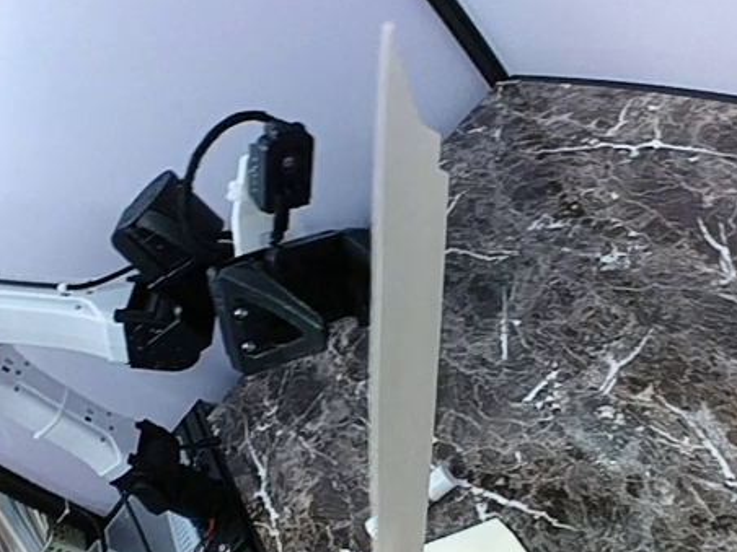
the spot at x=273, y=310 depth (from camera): 30.8 cm
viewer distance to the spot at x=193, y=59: 69.1 cm
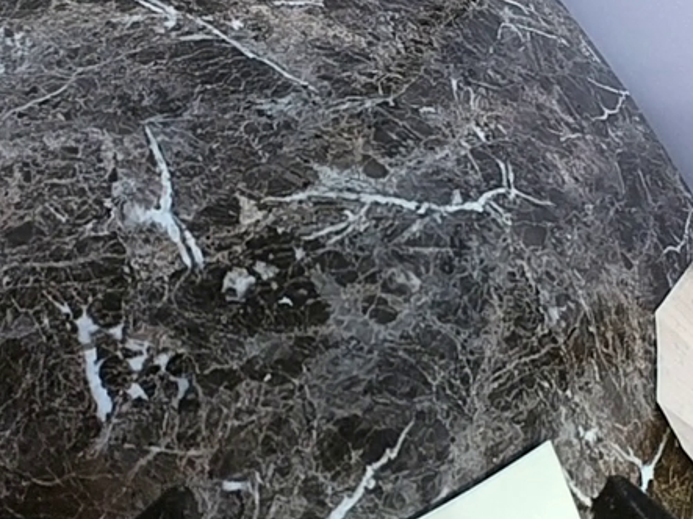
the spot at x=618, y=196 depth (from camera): 45.0 cm
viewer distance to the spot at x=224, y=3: 29.0 cm
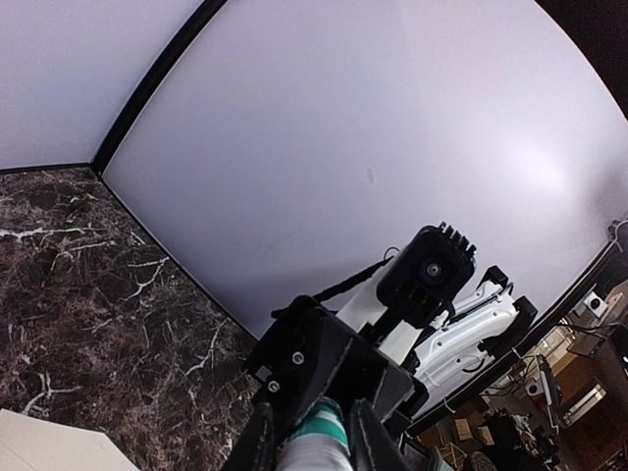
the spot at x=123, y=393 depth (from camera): 35.9 cm
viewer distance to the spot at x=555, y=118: 52.6 cm
